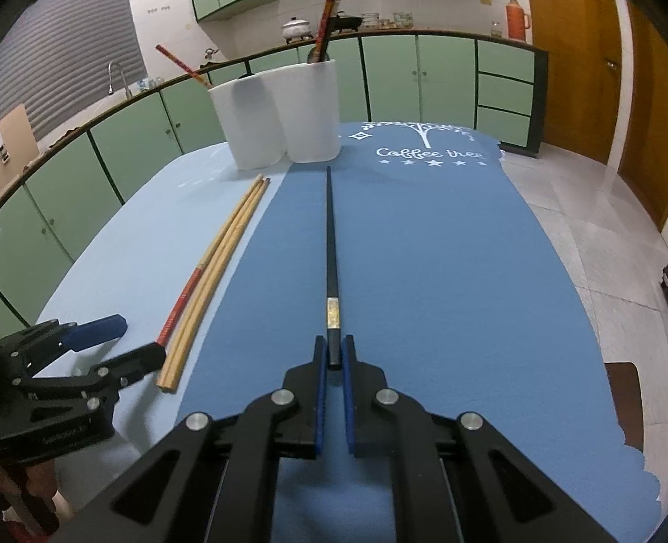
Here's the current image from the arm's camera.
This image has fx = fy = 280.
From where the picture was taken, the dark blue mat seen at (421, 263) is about 0.175 m away.
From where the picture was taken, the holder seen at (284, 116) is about 0.278 m away.
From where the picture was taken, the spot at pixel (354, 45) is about 1.333 m away.
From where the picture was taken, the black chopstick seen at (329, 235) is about 0.201 m away.
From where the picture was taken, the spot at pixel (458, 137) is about 0.326 m away.
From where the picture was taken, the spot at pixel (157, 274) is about 0.210 m away.
